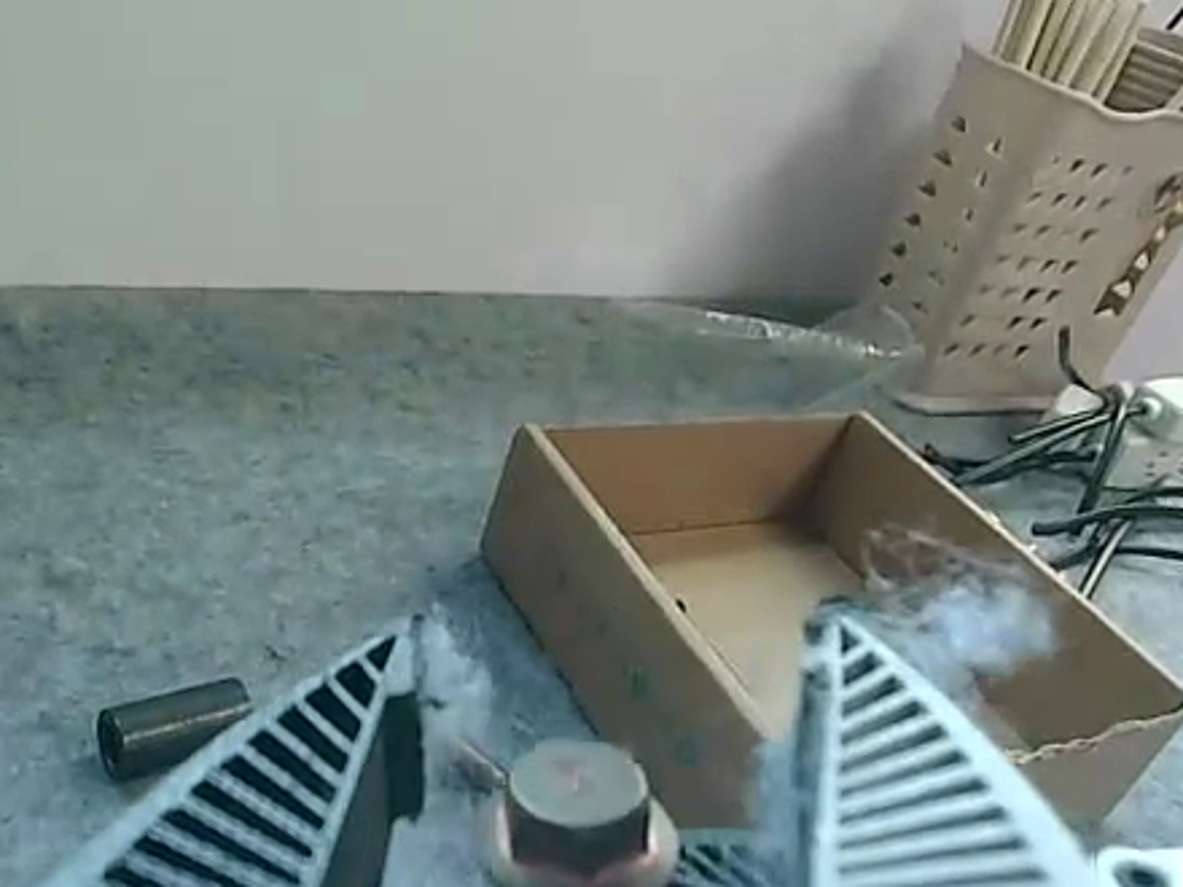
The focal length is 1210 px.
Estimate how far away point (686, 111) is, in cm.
56.5
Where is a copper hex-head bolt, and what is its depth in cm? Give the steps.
Position in the image: (579, 805)
Endpoints: (506, 810), (651, 810)
Span in pixels = 651 - 506 = 145 px
Actual span ≈ 1.5 cm
Depth = focal length × actual span / span in pixels = 1210 × 1.5 / 145 = 12.5 cm
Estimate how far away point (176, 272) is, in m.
0.498
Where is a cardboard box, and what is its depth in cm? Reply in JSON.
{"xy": [608, 549], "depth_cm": 33.6}
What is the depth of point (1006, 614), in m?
0.398
